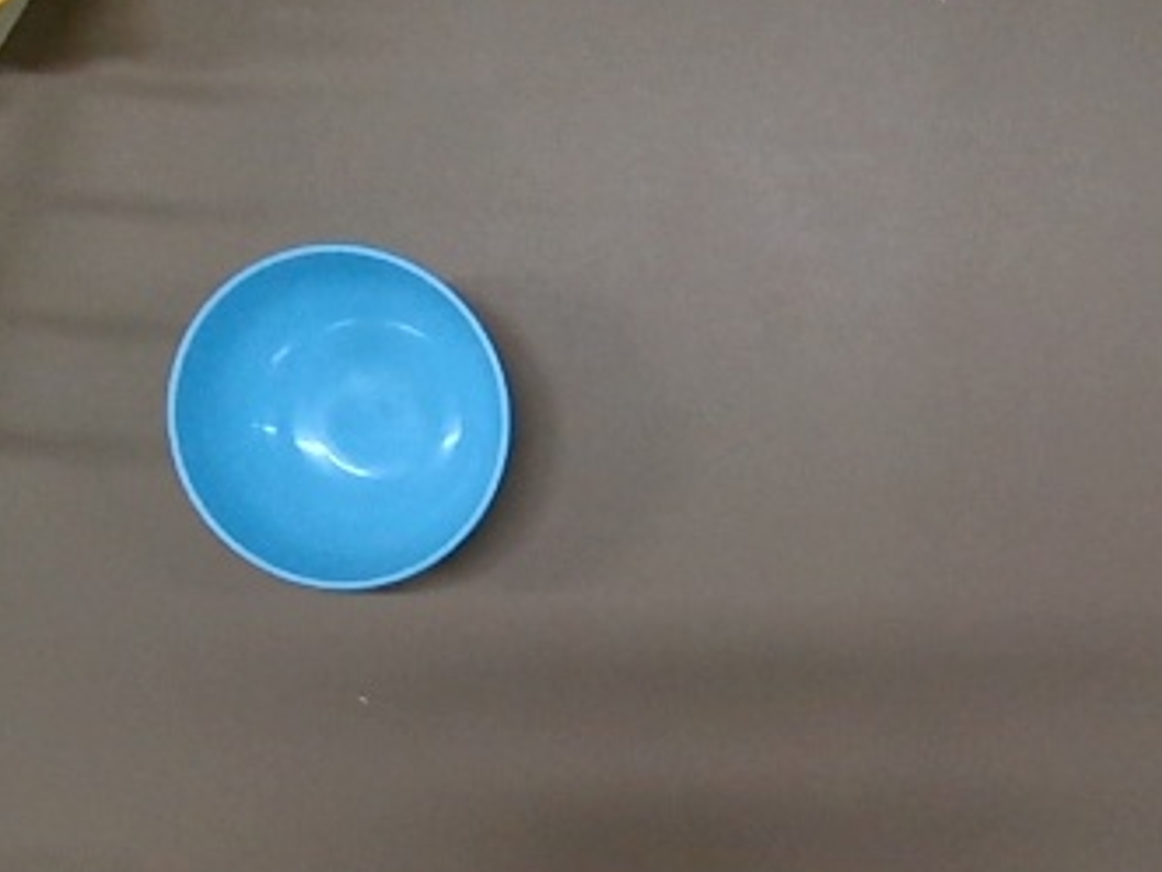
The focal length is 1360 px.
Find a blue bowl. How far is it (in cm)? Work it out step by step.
Pixel: (341, 390)
Endpoints: (169, 416), (509, 416)
Span in the image = 509 - 169 = 340 px
Actual span ~ 13.2 cm
Depth = focal length * actual span / span in the image = 1360 * 13.2 / 340 = 52.8 cm
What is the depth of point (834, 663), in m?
0.589
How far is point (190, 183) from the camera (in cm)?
57.1
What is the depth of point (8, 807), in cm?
59.8
